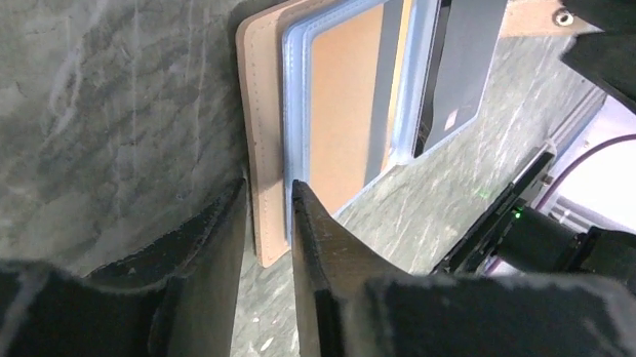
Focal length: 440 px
1. How far forward must the end effector still travel before its fingertips come level with the tan-brown folding card holder at (261, 114)?
0.009 m
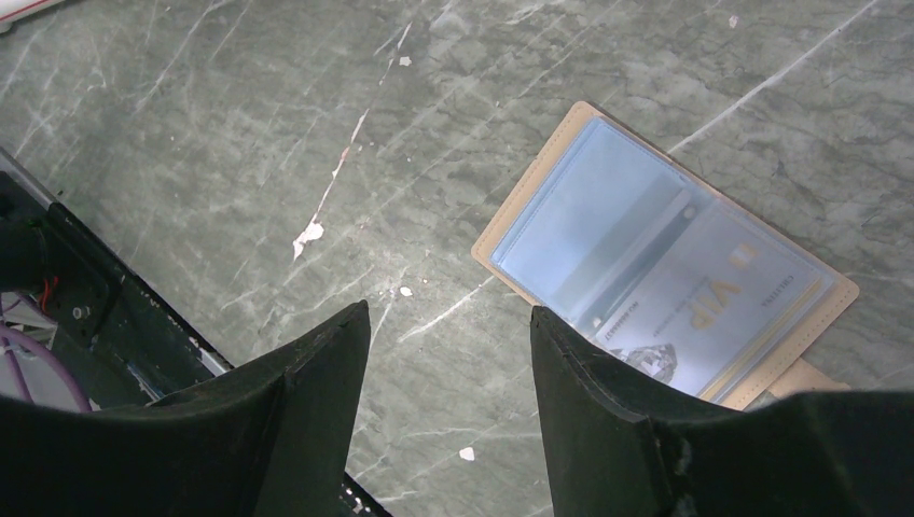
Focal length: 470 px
2. How far forward must the end effector still travel before its fingertips come level with the card holder at (604, 238)?
A. 0.081 m B. 0.041 m
A
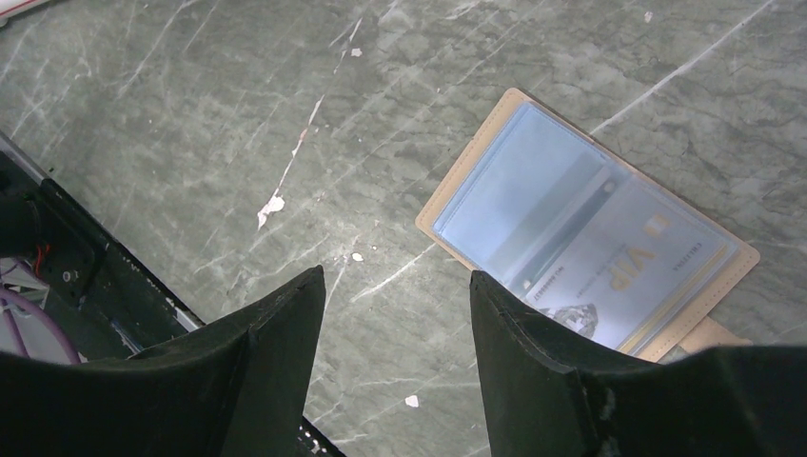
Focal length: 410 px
3. How far forward must the end effector still travel before its fingertips come level with the card holder at (591, 239)?
A. 0.032 m B. 0.061 m
B
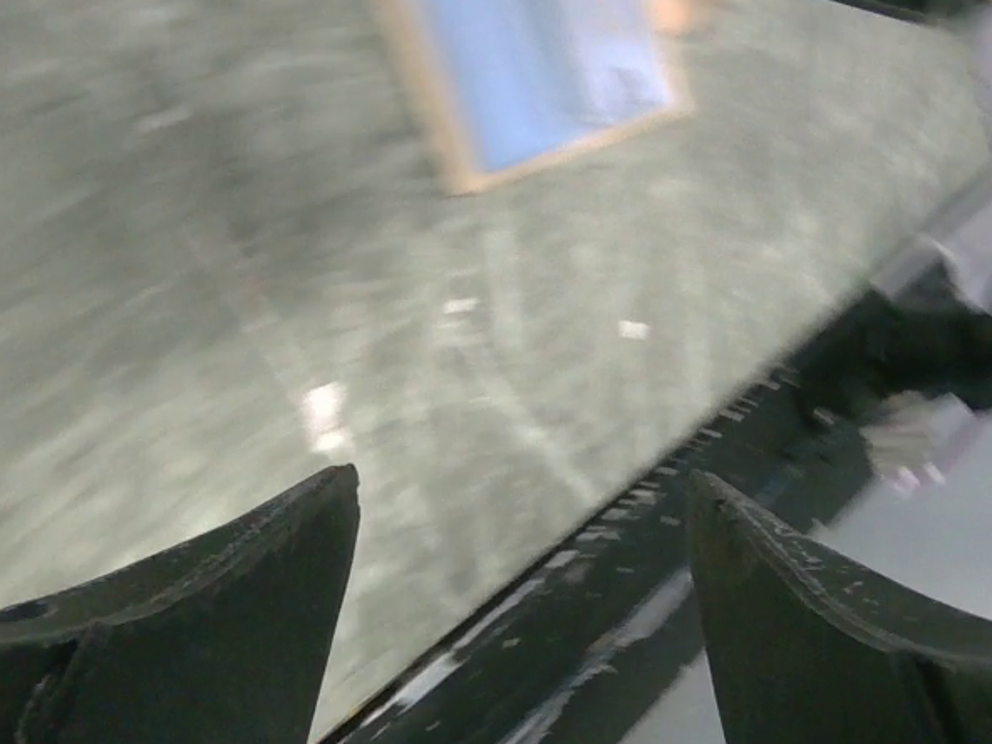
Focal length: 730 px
4. How far forward must the end effector still travel before its fingertips come level with the holder at (545, 67)?
A. 0.603 m B. 0.126 m C. 0.276 m
C
